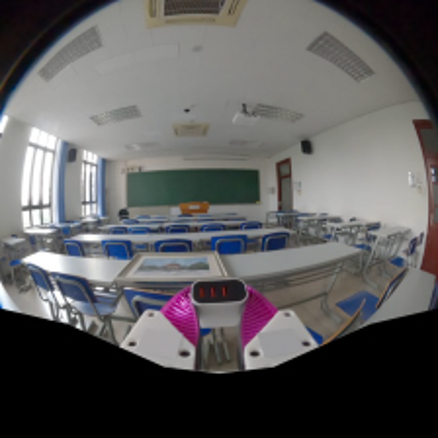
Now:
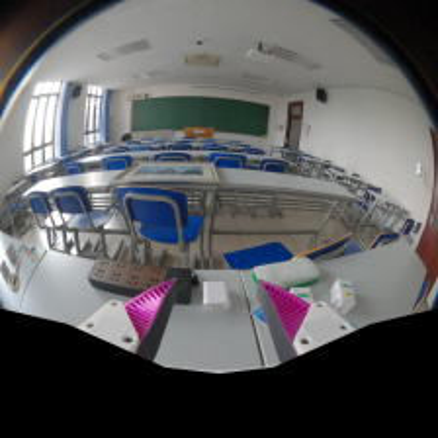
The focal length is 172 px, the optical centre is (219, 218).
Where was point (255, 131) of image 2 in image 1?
[248, 199]
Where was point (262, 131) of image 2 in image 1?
[255, 198]
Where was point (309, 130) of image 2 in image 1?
[300, 187]
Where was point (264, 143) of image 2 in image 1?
[259, 210]
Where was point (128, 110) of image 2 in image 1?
[123, 183]
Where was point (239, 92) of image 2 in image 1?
[228, 161]
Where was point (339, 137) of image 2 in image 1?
[330, 187]
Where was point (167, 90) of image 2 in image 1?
[159, 164]
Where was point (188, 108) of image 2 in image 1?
[182, 182]
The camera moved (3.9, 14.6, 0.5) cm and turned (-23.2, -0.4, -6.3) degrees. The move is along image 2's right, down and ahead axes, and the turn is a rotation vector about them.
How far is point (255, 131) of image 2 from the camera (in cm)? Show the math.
Same point in image 1: (248, 199)
Lens distortion: too large to triangulate
Depth: about 616.0 cm
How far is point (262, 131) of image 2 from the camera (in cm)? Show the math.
Same point in image 1: (255, 198)
Lens distortion: too large to triangulate
Depth: about 619.9 cm
